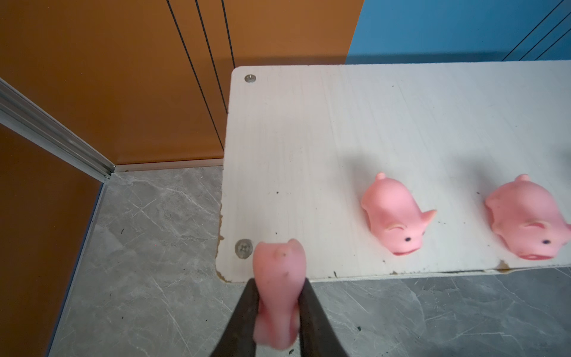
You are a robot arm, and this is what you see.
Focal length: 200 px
[request] Can you tell if the small pink soft-looking pig seen at (279, 262) is closer to the camera than the corner screw seen at (244, 247)?
[reply] Yep.
[request] Need the camera-distance difference: pixel (95, 73) minus pixel (333, 259).
[reply] Around 21.2 cm.
[request] please estimate depth for pixel (94, 53)
[reply] Around 31.8 cm.
[request] Check: pixel (336, 144) nearer than 10 cm to camera?
[reply] Nope.
[request] Estimate the camera's range to pixel (321, 276).
[reply] Around 12.9 cm.
